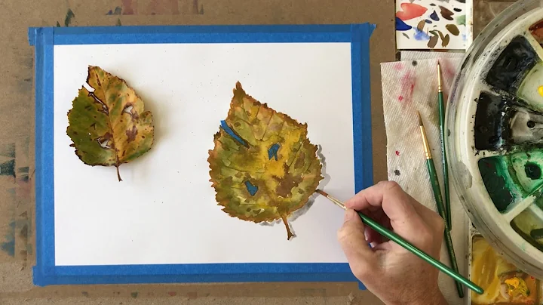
| breadth of the watercolor leaf painting at (262,162) | 0.108 meters |
| the paintbrush at (440,201) width across | 0.006 meters |
| true width of the white paper at (181,154) | 0.305 meters |
